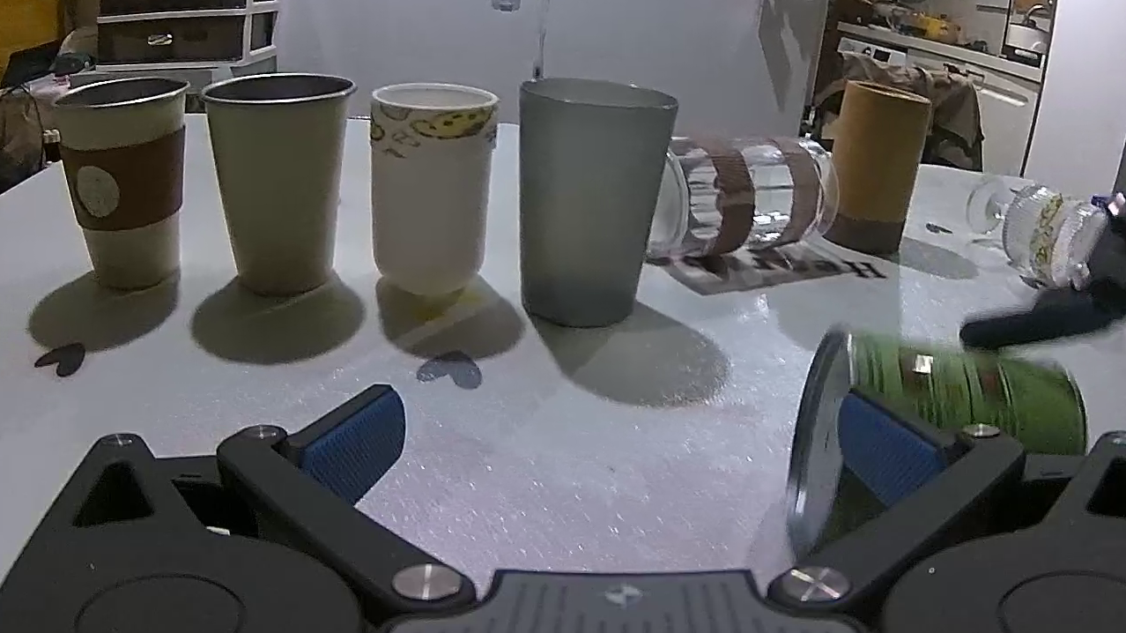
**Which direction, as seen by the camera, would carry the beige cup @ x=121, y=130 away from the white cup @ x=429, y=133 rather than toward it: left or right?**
Left

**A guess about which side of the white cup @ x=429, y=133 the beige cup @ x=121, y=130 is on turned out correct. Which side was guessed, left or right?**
Left

